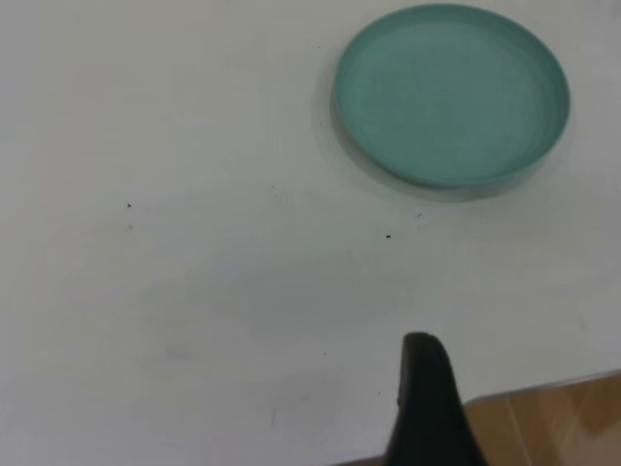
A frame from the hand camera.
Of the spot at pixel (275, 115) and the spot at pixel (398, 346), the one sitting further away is the spot at pixel (275, 115).
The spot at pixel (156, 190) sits 490 mm from the camera.
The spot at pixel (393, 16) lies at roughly 542 mm from the camera.
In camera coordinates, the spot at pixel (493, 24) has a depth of 545 mm.
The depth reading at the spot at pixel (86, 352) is 430 mm.
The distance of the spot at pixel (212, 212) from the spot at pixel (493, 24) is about 307 mm.
